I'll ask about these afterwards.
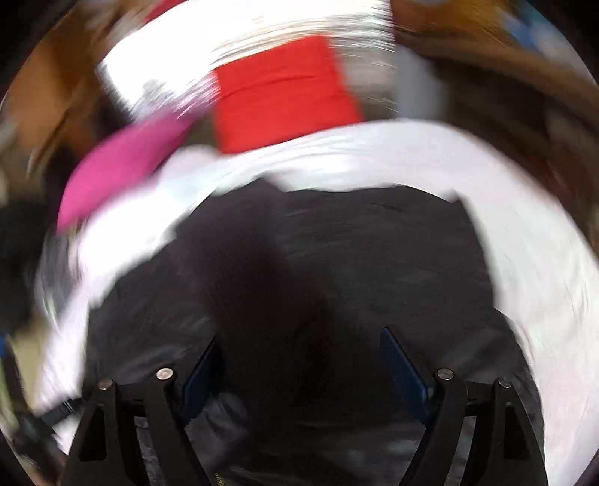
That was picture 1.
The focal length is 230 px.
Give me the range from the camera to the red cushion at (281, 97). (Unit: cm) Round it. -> 51 centimeters.
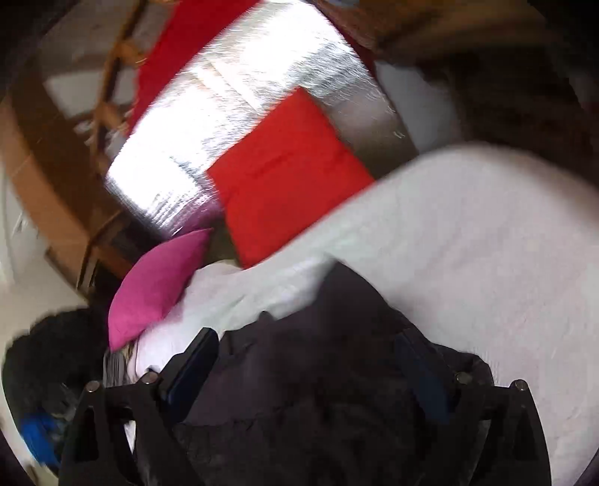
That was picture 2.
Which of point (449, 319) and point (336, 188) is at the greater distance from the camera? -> Point (336, 188).
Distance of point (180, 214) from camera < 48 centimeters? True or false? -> False.
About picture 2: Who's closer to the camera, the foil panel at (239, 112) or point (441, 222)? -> Point (441, 222).
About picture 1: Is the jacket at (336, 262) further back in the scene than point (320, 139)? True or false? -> False.
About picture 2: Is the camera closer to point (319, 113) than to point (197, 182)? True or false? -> True.
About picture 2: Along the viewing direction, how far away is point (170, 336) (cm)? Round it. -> 46 centimeters.
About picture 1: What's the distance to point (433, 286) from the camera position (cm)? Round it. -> 15 centimeters.
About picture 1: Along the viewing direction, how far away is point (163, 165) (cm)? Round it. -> 45 centimeters.
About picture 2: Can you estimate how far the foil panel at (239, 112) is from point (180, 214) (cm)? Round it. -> 43 centimeters.
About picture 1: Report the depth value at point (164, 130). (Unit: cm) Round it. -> 48 centimeters.
